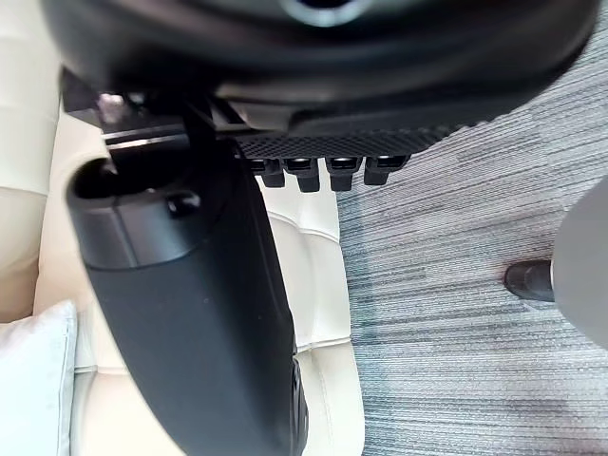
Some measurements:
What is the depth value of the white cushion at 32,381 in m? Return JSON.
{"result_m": 0.374}
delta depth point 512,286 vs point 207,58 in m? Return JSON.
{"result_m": 0.489}
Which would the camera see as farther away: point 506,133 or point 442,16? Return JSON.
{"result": "point 506,133"}
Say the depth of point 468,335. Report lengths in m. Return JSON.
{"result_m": 0.564}
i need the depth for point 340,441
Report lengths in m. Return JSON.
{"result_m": 0.432}
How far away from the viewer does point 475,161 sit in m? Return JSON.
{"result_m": 0.597}
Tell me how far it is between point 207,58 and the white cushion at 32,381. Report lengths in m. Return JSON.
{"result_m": 0.539}
